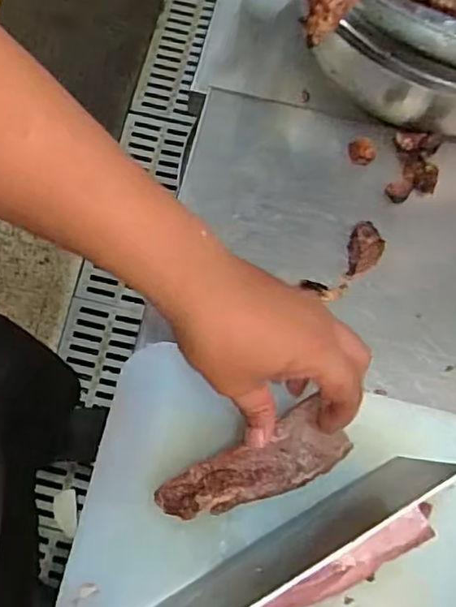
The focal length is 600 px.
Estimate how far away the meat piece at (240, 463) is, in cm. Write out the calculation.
Endpoints: (156, 503), (320, 406)
Physical size ≈ 13.2 cm
Size in the image = √((320 − 156)² + (503 − 406)²) = 191 px
Distance = focal length × physical size / size in the image = 600 × 13.2 / 191 = 41.5 cm
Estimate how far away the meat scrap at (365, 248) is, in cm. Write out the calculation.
Endpoints: (364, 220), (364, 272)
Physical size ≈ 4.3 cm
Size in the image = 272 − 220 = 52 px
Distance = focal length × physical size / size in the image = 600 × 4.3 / 52 = 49.6 cm
